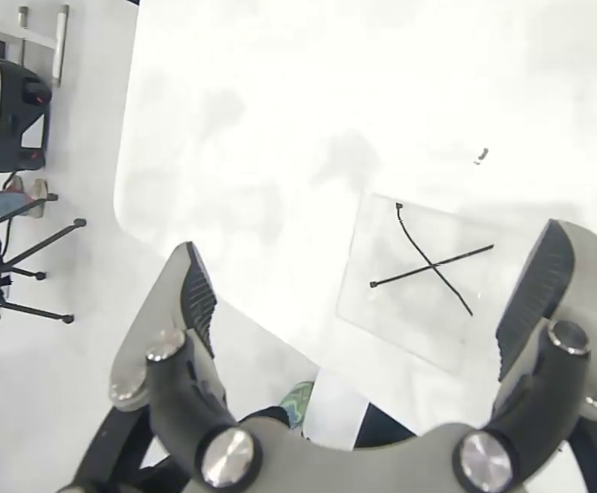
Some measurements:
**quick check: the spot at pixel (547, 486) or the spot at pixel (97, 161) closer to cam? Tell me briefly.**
Closer: the spot at pixel (547, 486)

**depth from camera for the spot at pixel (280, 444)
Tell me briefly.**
The spot at pixel (280, 444) sits about 6.5 cm away.

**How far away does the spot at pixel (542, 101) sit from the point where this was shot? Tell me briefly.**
17.5 cm from the camera.

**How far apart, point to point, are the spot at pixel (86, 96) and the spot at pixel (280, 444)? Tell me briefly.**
My estimate is 272.4 cm.

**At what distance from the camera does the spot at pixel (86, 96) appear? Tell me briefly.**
Roughly 227.7 cm from the viewpoint.

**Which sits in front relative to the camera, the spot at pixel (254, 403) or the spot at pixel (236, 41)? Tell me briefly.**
the spot at pixel (236, 41)

